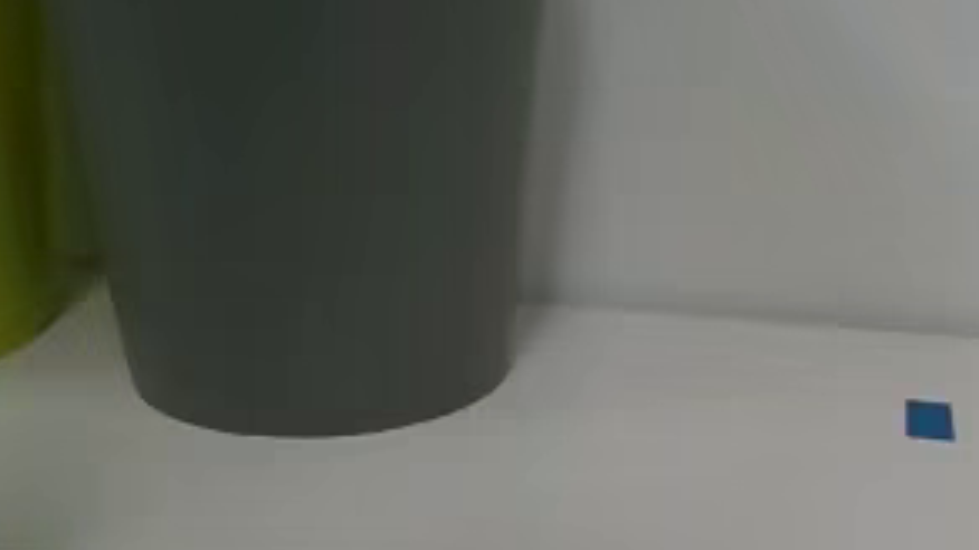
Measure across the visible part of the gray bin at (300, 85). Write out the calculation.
Real size ≈ 16.1 cm
Edge pixels: (72, 94), (528, 117)
Apparent size = √((528 − 72)² + (117 − 94)²) = 457 px
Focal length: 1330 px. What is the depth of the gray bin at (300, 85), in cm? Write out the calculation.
Distance from the camera = focal length × real size ÷ apparent size = 1330 × 16.1 ÷ 457 = 46.9 cm
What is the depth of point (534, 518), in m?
0.450
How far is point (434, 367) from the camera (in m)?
0.509
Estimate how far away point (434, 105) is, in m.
0.458
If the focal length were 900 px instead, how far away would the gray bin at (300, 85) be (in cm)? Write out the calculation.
Distance from the camera = focal length × real size ÷ apparent size = 900 × 16.1 ÷ 457 = 31.7 cm
